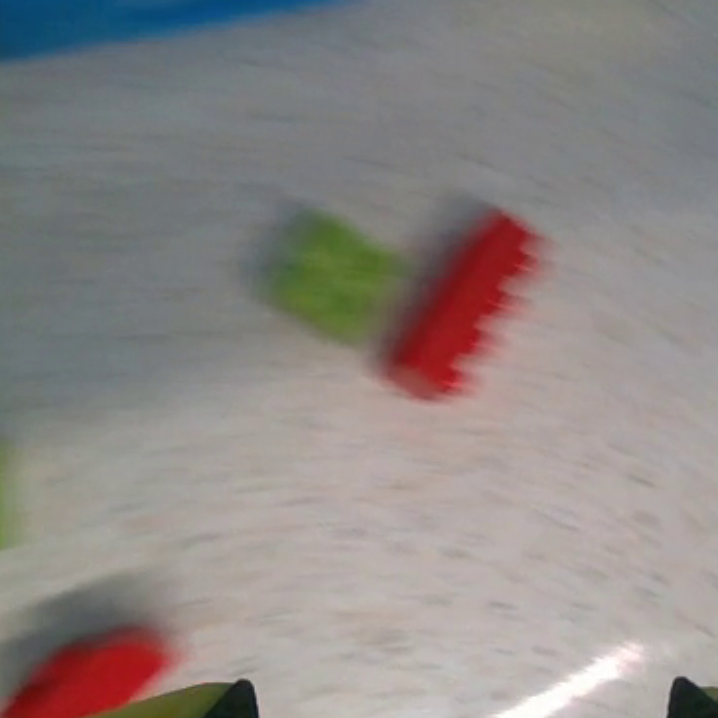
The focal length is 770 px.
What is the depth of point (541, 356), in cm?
28.7
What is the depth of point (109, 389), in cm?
23.7
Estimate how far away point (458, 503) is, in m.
0.273
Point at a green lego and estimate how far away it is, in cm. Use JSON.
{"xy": [330, 273], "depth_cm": 24.3}
